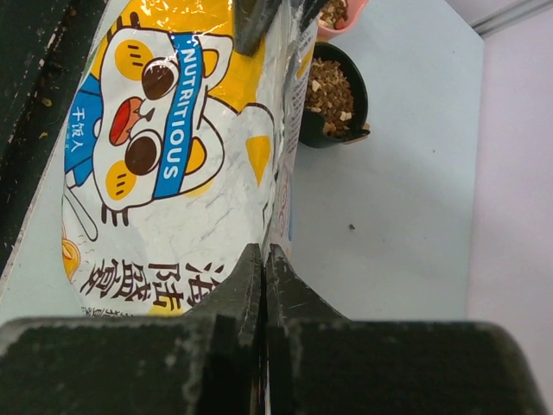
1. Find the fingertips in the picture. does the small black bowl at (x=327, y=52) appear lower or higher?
higher
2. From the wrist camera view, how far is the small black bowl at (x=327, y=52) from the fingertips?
~16 in
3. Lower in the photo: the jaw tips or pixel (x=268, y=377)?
pixel (x=268, y=377)
